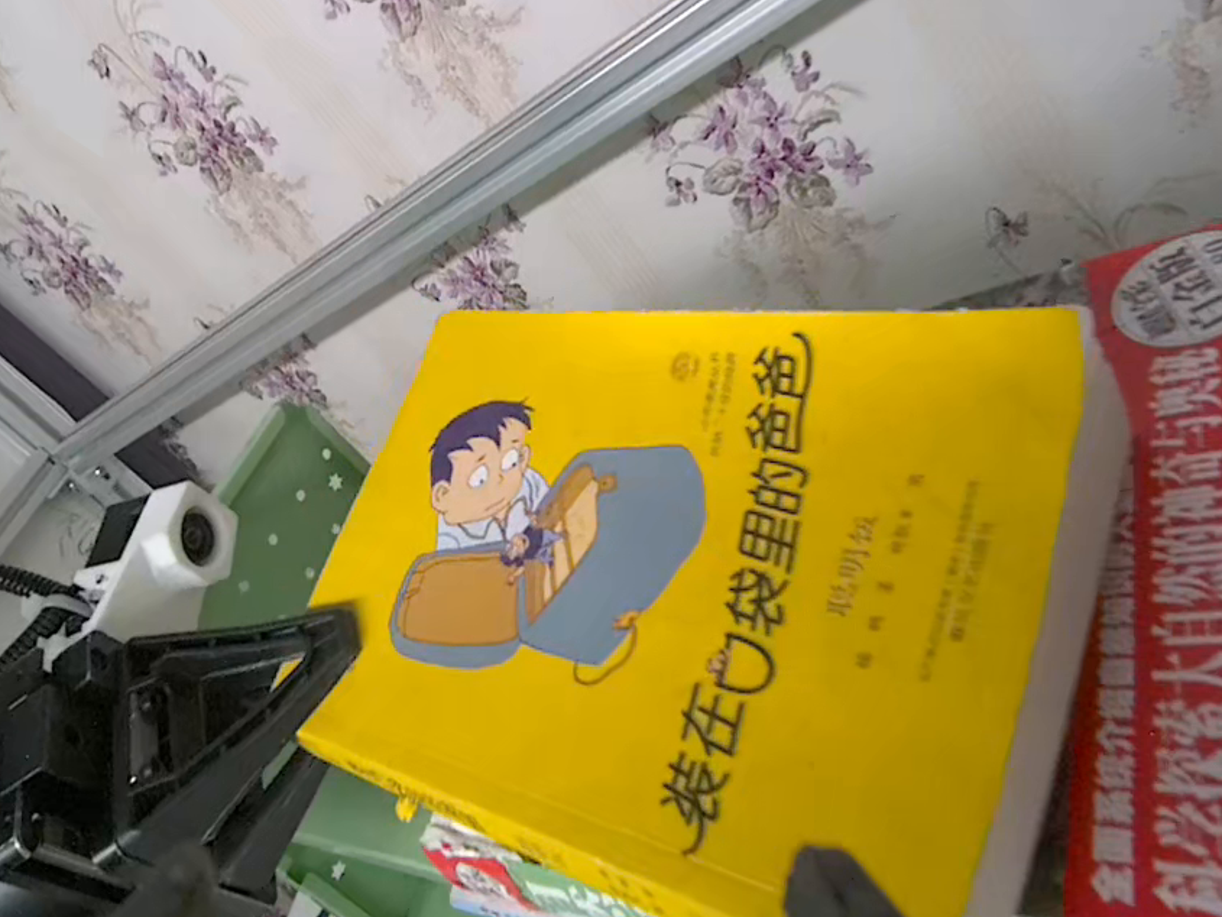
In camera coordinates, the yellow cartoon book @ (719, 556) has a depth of 24 centimeters.
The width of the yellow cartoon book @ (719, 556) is 15 centimeters.
